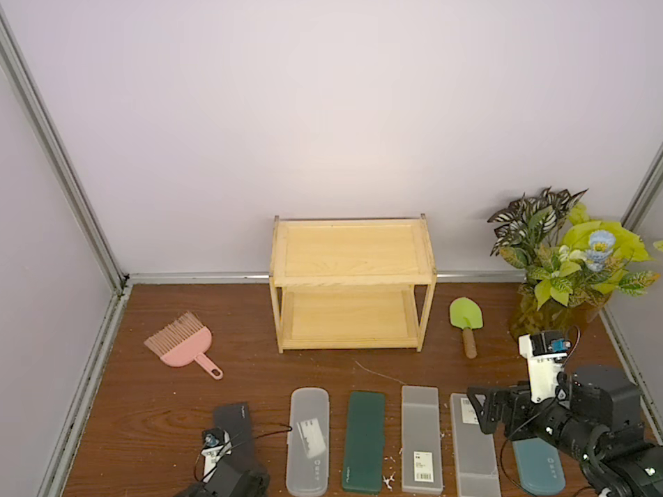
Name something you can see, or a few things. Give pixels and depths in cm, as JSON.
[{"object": "frosted pencil case with barcode", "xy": [420, 405], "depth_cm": 98.8}, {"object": "dark green pencil case", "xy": [363, 465], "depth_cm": 90.4}, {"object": "green trowel with wooden handle", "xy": [466, 314], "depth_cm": 115.7}]
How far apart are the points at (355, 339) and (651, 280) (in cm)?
56.2
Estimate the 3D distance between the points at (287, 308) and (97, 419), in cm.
45.6
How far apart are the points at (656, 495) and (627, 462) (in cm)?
3.9
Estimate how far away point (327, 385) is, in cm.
103.9
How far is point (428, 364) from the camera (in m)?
1.075
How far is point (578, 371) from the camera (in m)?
0.577
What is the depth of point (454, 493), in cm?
88.8
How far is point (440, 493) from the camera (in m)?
0.888
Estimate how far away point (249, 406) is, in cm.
100.9
